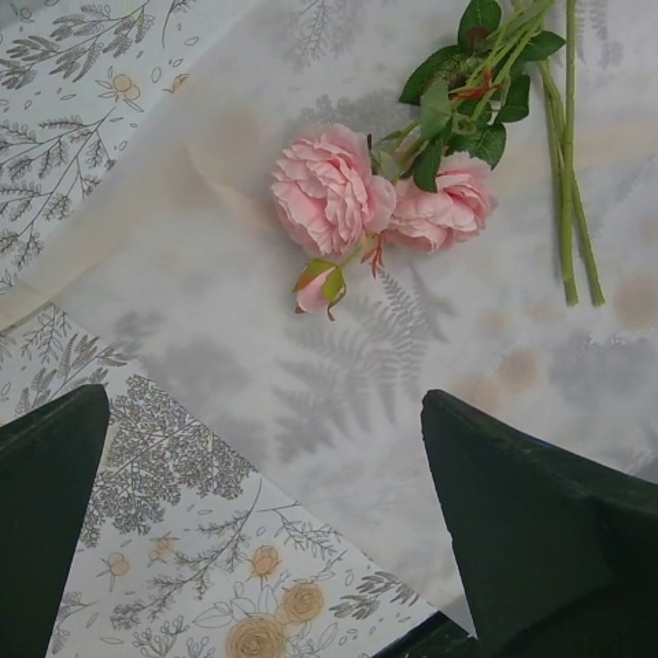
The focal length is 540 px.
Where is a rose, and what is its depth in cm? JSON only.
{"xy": [331, 202], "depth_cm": 29.0}
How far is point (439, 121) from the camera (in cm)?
30.1
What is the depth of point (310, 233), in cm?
29.9
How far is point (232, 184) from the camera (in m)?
0.338
